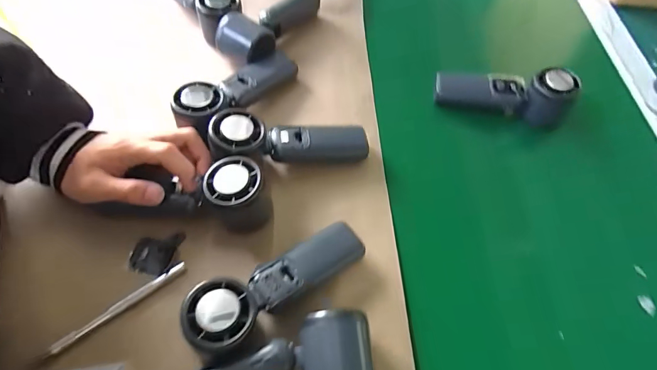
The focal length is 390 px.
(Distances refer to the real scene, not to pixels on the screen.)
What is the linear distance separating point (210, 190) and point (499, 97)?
0.36 metres

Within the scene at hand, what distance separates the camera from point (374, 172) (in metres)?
0.43

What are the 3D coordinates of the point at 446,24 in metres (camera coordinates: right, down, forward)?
(0.254, -0.344, 0.827)

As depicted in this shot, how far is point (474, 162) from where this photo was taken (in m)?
0.52

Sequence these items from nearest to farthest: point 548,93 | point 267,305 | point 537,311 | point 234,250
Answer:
point 267,305, point 234,250, point 548,93, point 537,311

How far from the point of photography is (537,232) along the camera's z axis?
50.0 centimetres

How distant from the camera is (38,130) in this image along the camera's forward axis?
1.076 ft

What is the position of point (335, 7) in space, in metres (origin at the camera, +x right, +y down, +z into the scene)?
(0.010, -0.262, 0.568)

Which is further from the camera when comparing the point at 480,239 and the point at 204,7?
the point at 480,239

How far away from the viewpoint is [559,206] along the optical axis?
0.49 metres

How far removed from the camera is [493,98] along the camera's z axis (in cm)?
47.4

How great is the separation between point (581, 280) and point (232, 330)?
16.88 inches

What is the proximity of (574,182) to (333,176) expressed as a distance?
0.31 m

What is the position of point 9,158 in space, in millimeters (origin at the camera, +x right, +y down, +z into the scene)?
(-255, -21, 308)

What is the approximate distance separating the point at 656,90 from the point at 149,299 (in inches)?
26.40

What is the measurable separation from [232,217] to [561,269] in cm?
40.9

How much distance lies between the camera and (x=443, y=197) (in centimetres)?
53.2

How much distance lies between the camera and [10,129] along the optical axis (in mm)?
311

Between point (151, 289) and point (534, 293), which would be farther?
point (534, 293)

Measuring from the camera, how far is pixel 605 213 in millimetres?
475

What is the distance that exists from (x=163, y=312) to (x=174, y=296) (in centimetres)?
1.6

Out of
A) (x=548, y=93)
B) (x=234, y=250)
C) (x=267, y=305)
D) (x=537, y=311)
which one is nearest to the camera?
(x=267, y=305)

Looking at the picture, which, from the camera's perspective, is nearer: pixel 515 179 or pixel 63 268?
pixel 63 268
